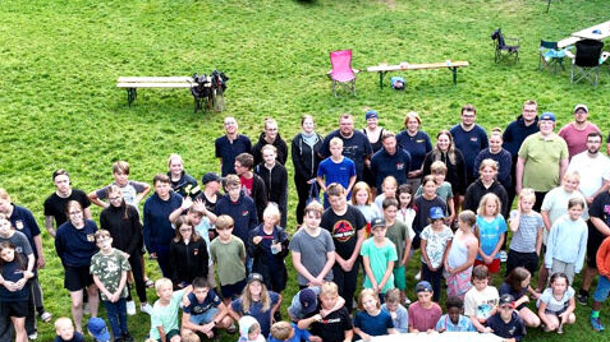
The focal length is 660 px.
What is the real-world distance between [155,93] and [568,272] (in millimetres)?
9701

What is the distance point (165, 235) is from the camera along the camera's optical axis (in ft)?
26.3

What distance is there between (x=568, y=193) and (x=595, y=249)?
2.49 feet

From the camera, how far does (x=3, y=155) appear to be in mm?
12010

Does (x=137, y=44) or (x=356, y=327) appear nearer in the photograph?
(x=356, y=327)

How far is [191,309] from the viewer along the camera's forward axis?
7349 mm

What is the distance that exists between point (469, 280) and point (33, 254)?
16.5 ft

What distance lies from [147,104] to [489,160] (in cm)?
827

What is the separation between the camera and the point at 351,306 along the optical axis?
7.87 metres

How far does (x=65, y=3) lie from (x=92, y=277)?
1423cm

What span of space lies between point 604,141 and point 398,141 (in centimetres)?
476

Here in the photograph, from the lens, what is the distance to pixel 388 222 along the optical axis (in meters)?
7.52

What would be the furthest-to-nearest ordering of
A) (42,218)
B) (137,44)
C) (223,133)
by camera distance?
(137,44)
(223,133)
(42,218)

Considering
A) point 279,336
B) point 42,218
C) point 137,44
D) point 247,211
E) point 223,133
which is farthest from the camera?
point 137,44

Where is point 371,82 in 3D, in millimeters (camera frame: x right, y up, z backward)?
(1499, 1995, -14726)

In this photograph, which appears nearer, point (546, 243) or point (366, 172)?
point (546, 243)

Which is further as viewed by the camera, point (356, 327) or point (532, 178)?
point (532, 178)

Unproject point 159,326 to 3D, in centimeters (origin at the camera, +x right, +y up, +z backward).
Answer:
(-156, -167, -727)

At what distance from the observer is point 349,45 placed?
55.1 feet

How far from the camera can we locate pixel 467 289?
7.56 meters

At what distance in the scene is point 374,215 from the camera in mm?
7851

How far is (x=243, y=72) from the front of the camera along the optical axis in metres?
15.4

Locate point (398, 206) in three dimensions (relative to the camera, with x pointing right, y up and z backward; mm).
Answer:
(1071, -401, -7516)
